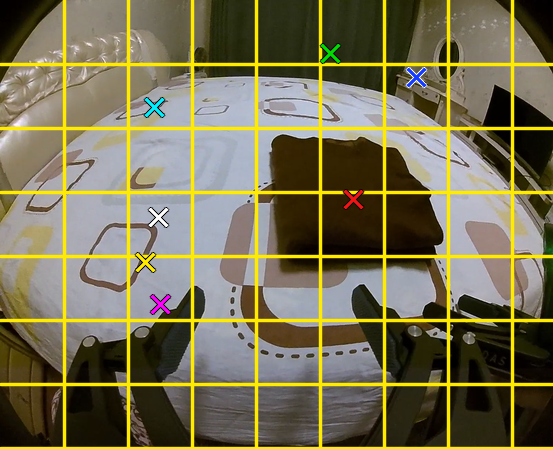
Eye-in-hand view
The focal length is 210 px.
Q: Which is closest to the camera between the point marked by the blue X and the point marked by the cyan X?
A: The point marked by the cyan X
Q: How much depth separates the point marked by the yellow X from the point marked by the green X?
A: 1807 mm
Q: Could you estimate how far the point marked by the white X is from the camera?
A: 238 mm
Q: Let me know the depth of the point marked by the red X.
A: 211 mm
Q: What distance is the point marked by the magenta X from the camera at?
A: 160 mm
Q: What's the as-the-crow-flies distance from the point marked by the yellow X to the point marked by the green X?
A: 2993 mm
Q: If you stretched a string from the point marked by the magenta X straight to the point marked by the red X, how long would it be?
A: 213 mm
